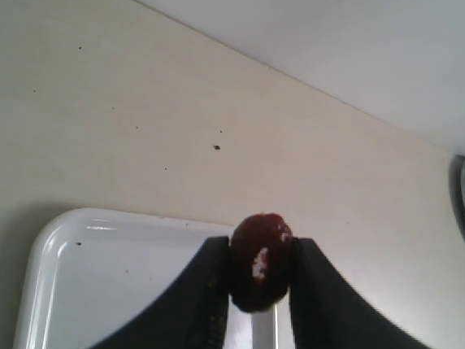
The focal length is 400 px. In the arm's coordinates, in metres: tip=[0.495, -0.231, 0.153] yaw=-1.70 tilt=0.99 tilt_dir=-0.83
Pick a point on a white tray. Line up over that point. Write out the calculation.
White tray: at (102, 263)
Spot straight below the gripper: (57, 282)
Gap right in the picture ≈ 0.025 m
Gap up in the picture ≈ 0.012 m
Picture right, in the arm's axes = (cos(yaw), sin(yaw)) = (cos(-1.70), sin(-1.70)) = (-0.129, -0.992)
Picture up, in the arm's axes = (-sin(yaw), cos(yaw)) = (0.992, -0.129)
Move = gap right * picture right + gap up * picture up = 0.025 * (-0.129, -0.992) + 0.012 * (0.992, -0.129) = (0.009, -0.026) m
New position = tip + move = (0.495, -0.231) + (0.009, -0.026) = (0.504, -0.257) m
Distance to move = sqrt(0.009^2 + (-0.026)^2) = 0.028 m
Lined up before the move (within 0.02 m)? 0.028 >= 0.02, so no
